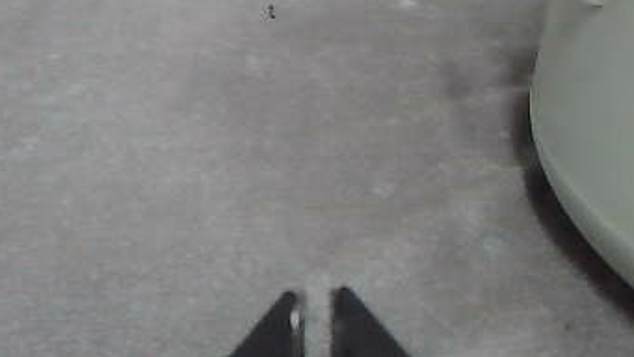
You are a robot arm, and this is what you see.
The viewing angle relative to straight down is 53°.
